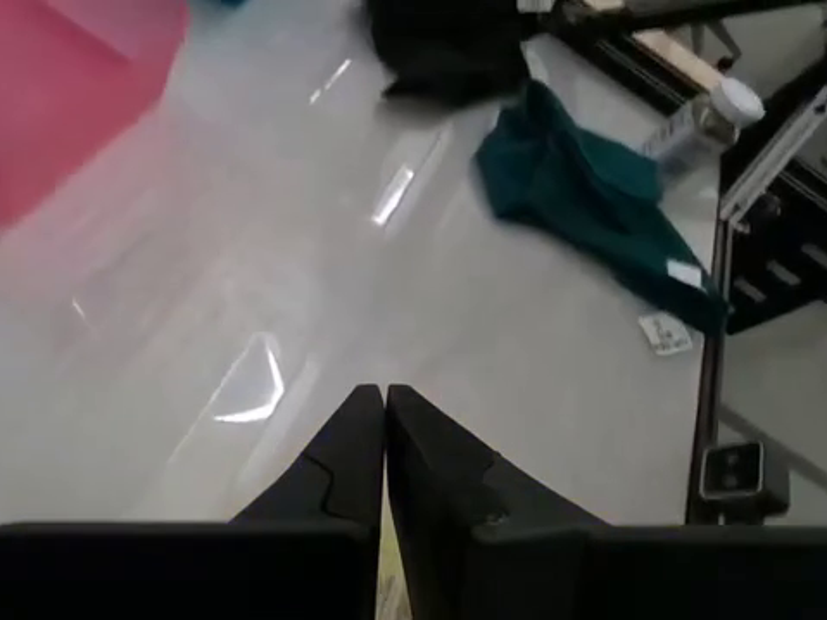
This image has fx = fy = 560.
What gripper opening do I need for the white-lidded jar? Give it in metres.
A gripper closing on the white-lidded jar needs an opening of about 0.055 meters.

camera to the lid distance pls
Give it in metres.
From the lens, the lid is about 0.507 meters away.

